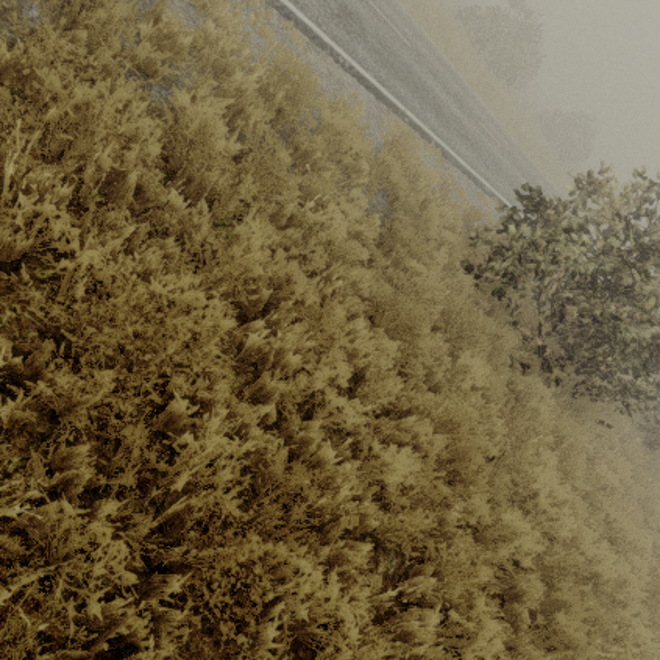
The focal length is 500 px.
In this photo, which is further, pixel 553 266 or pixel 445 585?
pixel 553 266

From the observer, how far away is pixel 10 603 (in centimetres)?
229

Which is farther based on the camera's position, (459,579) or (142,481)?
(459,579)

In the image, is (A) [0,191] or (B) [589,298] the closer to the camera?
(A) [0,191]

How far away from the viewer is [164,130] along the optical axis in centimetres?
437

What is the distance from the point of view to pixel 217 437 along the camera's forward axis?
2726 mm

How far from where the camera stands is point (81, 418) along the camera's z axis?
8.58ft

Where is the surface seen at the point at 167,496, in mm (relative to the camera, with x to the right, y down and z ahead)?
(-995, 1032, 3109)

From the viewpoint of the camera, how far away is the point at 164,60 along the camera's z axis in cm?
499

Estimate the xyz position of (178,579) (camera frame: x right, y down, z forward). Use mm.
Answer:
(-794, 1319, 2649)

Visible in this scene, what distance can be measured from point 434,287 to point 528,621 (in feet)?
12.6

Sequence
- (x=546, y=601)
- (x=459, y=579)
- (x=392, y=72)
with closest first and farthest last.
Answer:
(x=459, y=579)
(x=546, y=601)
(x=392, y=72)

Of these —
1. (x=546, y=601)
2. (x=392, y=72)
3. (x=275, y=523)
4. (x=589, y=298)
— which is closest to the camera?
(x=275, y=523)

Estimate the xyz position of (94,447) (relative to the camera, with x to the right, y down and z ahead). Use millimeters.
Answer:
(-1361, 682, 2949)

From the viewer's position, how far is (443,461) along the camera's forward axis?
5.17 meters

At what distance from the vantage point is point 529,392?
26.1ft

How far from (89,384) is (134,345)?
14.0 inches

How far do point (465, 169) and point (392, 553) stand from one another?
10190 mm

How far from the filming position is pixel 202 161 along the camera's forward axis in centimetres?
438

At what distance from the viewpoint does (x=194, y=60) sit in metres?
5.28

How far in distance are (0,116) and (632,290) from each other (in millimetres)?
8253

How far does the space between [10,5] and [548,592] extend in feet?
25.8

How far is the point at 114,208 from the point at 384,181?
16.2 feet
